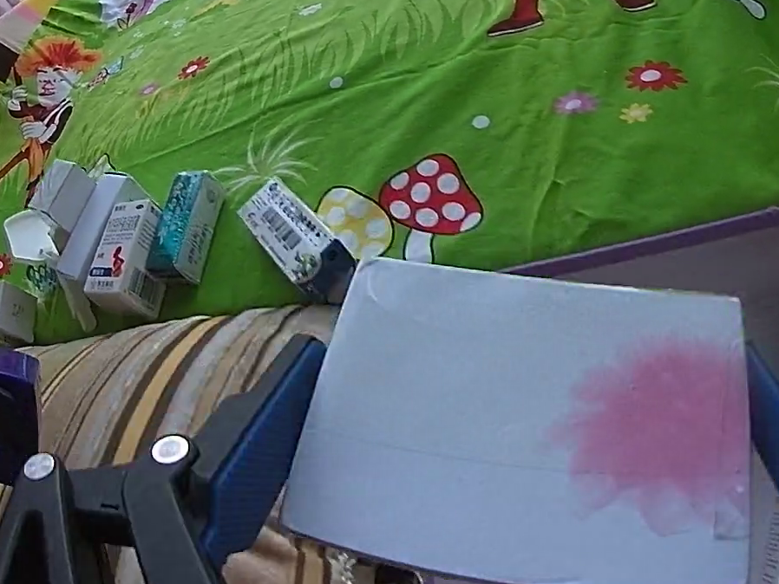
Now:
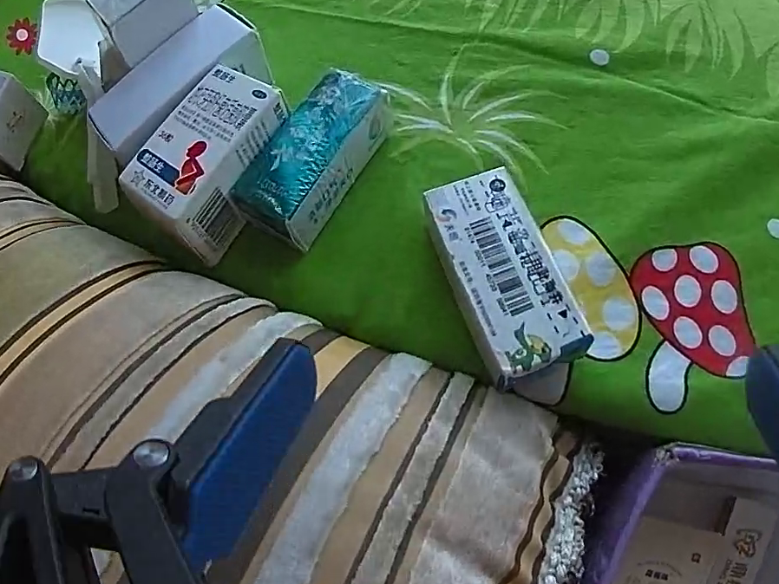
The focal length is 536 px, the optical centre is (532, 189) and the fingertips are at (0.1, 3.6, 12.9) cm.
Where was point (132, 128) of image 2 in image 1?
[82, 262]
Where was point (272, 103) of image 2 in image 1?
[148, 208]
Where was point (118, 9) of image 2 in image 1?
[48, 200]
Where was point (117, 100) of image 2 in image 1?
[70, 253]
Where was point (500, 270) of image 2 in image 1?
[281, 229]
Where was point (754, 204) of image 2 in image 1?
[459, 115]
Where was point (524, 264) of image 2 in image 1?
[293, 220]
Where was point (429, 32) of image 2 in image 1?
[235, 126]
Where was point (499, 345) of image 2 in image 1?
[290, 270]
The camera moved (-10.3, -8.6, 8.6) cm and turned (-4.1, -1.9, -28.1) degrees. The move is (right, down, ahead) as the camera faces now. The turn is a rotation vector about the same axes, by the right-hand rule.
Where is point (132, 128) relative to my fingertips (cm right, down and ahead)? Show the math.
Match in image 1: (82, 262)
Lens distortion: too large to triangulate
Estimated depth ~ 17.2 cm
Right of the camera ~ -16.3 cm
Down from the camera ~ -2.5 cm
From the fingertips = (right, down, depth) - fingertips = (-16.3, -2.5, 17.2) - (0.1, 3.6, 12.9) = (-16.4, -6.1, 4.3) cm
If I closed now, would that point be between the fingertips? no
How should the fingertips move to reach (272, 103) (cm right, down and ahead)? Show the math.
Match in image 1: (148, 208)
Lens distortion: too large to triangulate
Estimated depth ~ 18.9 cm
Right of the camera ~ -10.1 cm
Down from the camera ~ -3.3 cm
From the fingertips = (right, down, depth) - fingertips = (-10.1, -3.3, 18.9) - (0.1, 3.6, 12.9) = (-10.2, -6.9, 6.0) cm
If I closed now, would that point be between the fingertips? no
